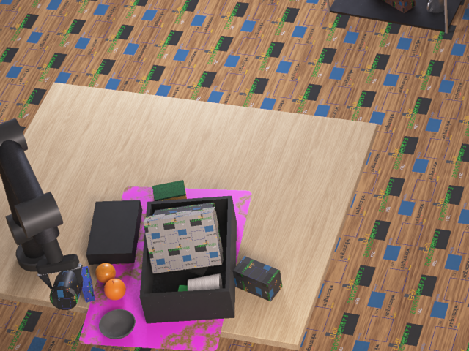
Q: Tell me how far into the scene the box at [257, 278] sits, measured from the camera. Answer in m. No need to be exact.
A: 4.6
Q: I'm trying to figure out if the bowl at [117, 324] or the point at [388, 183] is closer to the camera. Which?
A: bowl at [117, 324]
Q: What distance separates the sponge at [169, 191] from the point at [23, 262]? Answer in m. No need to be exact.
A: 0.5
Q: Which is nearer in depth, the point at [23, 262] or the point at [130, 14]?
A: point at [23, 262]
Q: How far is the jar at [66, 290] away from the box at [257, 278]? Answer in m. No need to be exact.
A: 0.6
Q: Find the distance between the jar at [66, 290] and the camera. Answer in m. No need to be exact.
A: 4.3
Q: Estimate depth: the point at [142, 292]. Answer in m. No need to be exact.
A: 4.6
Q: is the point at [231, 208] closer than 2 m to the camera
Write 1 for yes and 0 for no.
A: 0
